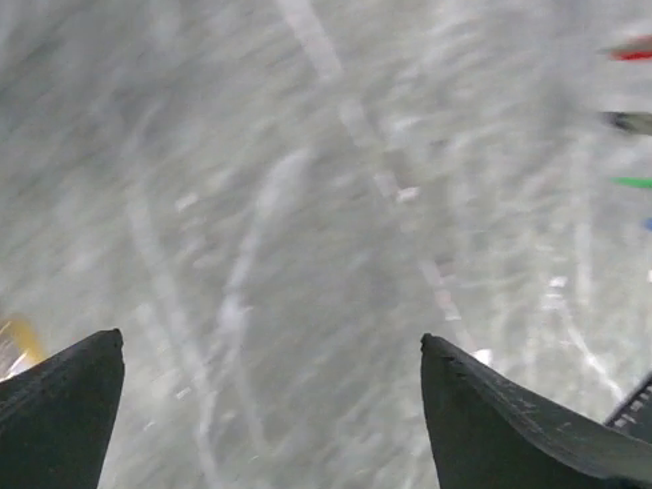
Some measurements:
[request] How far is the surface at (520, 197) from where the picture was taken?
[reply] Maybe 37.6 centimeters.
[request] distance from camera to the surface at (40, 467)?
[reply] 9.7 centimeters.
[request] Which would the camera see as farther away: the surface at (572, 312) or the surface at (99, 176)?
[reply] the surface at (572, 312)
[request] What distance is there between the surface at (99, 176) and the surface at (76, 413)?
[reply] approx 16.3 centimeters
[request] Judge whether the surface at (76, 413) lies more than 6 centimeters away from the camera. True or false?
[reply] true
[request] Where along the depth axis is the surface at (416, 365), counting from the camera?
[reply] About 35.3 centimeters.
[request] Calculate the distance from the surface at (520, 197) to the surface at (40, 467).
[reply] Approximately 33.6 centimeters.
